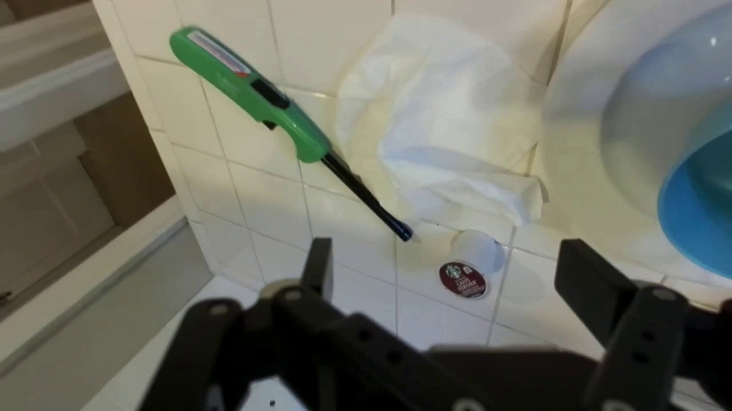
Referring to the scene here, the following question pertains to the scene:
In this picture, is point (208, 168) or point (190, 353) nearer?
point (190, 353)

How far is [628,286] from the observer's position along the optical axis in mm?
124

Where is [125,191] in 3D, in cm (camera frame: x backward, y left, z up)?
(-271.5, 156.6, 9.9)

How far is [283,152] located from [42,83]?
1.157m

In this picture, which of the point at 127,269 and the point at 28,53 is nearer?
the point at 127,269

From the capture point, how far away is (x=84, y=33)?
135.2cm

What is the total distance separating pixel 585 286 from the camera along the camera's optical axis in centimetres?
14.0

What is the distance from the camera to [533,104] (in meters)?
0.280

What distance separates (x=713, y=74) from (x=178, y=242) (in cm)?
77.1

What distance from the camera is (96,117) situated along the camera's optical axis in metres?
2.311

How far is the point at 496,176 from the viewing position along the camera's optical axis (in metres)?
0.315

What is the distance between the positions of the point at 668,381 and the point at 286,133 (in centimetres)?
38.2

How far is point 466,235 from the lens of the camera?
372mm

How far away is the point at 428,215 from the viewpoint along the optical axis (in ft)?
1.215

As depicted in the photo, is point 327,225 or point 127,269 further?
point 127,269

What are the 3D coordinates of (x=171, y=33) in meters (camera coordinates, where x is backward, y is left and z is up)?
(-0.412, 0.193, 0.170)

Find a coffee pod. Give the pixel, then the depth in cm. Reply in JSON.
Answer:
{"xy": [472, 265], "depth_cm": 33.4}

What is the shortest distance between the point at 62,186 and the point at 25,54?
6.011 ft

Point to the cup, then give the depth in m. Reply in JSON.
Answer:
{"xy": [700, 212], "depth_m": 0.234}
